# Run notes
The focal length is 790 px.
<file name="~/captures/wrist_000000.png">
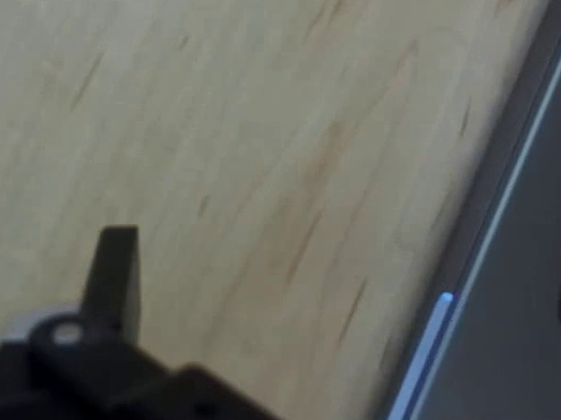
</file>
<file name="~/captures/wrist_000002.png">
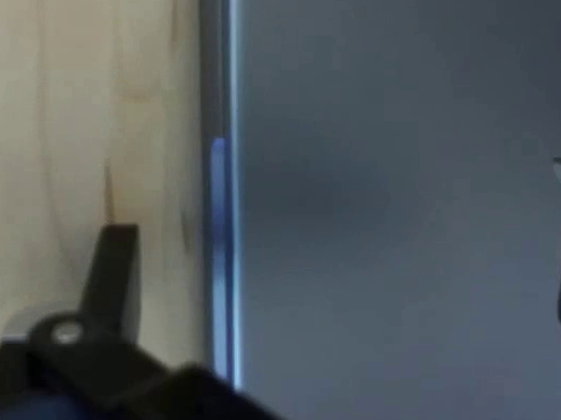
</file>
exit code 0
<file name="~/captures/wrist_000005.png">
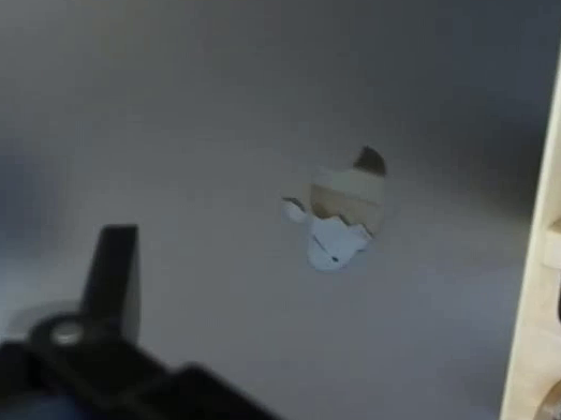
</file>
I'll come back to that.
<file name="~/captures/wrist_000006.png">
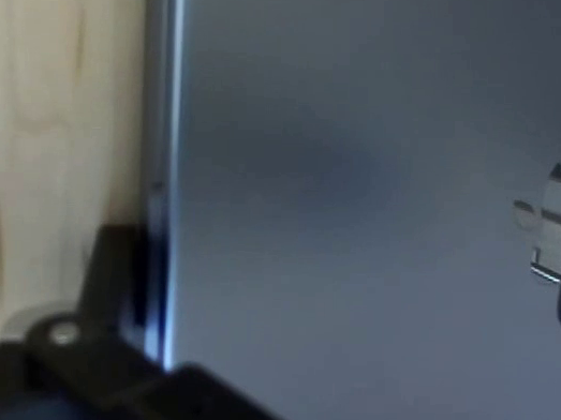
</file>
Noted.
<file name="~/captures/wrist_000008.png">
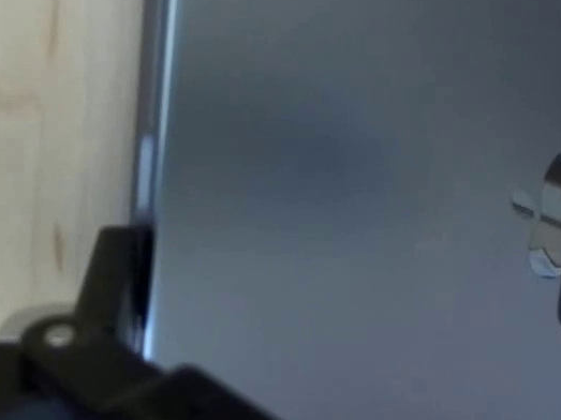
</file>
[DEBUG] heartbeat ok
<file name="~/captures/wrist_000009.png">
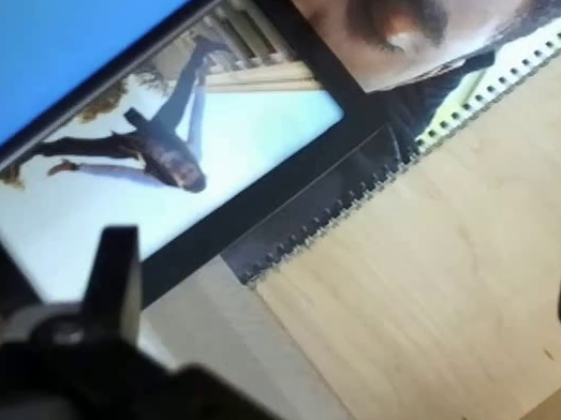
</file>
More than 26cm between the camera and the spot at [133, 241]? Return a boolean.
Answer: False
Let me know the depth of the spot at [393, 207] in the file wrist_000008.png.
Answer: The depth is 19cm.
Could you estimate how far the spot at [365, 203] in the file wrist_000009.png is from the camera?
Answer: Roughly 45cm.
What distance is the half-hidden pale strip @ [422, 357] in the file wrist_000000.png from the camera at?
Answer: The depth is 24cm.
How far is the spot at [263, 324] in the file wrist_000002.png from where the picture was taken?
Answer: It's about 18cm away.
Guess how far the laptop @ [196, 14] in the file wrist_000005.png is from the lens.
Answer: About 19cm.
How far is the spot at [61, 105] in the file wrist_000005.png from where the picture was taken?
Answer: I'd estimate 17cm.
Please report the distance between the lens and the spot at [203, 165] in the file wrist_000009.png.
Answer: 34cm.
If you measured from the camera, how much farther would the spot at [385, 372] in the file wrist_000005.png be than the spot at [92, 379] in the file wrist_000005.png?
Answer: Close to 19cm.
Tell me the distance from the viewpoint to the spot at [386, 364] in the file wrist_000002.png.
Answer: Estimated at 21cm.
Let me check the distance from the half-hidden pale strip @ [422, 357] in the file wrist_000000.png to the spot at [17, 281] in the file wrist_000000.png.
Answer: 12cm or so.
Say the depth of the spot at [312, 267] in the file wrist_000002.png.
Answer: 19cm.
